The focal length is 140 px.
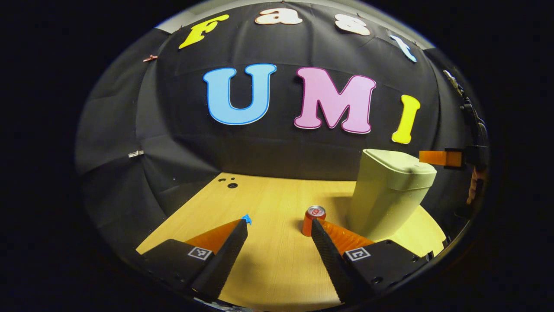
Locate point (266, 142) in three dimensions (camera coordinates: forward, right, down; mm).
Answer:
(618, -50, -94)

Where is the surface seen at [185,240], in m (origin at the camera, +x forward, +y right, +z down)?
(0.301, -0.299, 0.294)

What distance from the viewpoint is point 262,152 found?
0.65m

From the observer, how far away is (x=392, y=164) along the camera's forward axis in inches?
9.06

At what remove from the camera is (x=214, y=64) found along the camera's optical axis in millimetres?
441

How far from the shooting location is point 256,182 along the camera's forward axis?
71.7 centimetres

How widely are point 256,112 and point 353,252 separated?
584 millimetres

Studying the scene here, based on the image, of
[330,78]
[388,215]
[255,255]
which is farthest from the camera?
[330,78]

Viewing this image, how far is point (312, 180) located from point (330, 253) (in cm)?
66.0

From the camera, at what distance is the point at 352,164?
628 mm

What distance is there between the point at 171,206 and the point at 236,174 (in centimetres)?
50.6

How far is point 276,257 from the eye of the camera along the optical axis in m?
0.29

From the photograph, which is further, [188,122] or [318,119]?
[188,122]

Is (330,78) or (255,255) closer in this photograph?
(255,255)

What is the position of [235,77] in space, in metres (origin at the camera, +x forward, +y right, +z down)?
(0.471, -0.181, -0.402)

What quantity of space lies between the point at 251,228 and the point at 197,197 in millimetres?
323

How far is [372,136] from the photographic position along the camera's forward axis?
52.0 cm

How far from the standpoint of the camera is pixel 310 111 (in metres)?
0.52

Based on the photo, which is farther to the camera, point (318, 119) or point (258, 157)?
point (258, 157)

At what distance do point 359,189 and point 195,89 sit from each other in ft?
2.70

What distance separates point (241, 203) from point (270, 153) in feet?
0.95

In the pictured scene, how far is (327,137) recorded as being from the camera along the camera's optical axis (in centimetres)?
57.0

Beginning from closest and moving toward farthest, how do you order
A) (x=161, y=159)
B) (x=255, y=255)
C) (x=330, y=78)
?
1. (x=255, y=255)
2. (x=330, y=78)
3. (x=161, y=159)
